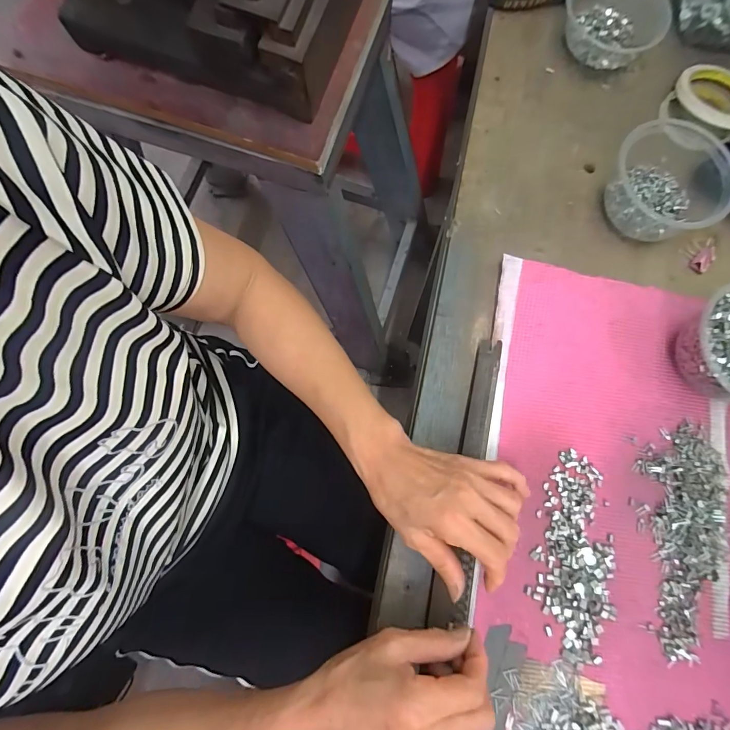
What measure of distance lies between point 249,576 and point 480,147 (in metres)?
0.609

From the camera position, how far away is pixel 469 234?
41.1 cm

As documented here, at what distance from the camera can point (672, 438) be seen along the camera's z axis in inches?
13.69

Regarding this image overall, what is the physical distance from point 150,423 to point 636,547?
405 mm

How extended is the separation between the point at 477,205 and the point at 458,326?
13.9 centimetres

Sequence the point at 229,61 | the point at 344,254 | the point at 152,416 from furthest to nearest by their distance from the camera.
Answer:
1. the point at 344,254
2. the point at 229,61
3. the point at 152,416

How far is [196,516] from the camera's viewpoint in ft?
1.360

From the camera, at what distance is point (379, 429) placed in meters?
0.323

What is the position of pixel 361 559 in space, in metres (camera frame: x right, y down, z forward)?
(-0.001, 0.262, 0.519)

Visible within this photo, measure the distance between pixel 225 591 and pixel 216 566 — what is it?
0.036m

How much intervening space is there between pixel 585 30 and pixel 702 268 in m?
0.300

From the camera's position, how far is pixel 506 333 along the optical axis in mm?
378

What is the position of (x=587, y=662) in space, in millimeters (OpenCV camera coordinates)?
(187, 248, 306)

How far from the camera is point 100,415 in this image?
0.753 feet

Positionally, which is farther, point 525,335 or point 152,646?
point 152,646

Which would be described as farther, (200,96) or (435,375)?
(200,96)

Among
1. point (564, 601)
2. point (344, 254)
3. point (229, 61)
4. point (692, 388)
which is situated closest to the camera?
point (564, 601)

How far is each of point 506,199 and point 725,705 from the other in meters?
0.501

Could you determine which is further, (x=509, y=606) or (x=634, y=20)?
(x=634, y=20)

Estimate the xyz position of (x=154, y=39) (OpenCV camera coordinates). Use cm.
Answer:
(-22.9, -35.9, 46.3)

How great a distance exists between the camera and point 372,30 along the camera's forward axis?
512mm

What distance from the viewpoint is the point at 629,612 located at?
1.039 feet

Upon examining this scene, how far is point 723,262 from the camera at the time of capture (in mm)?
400
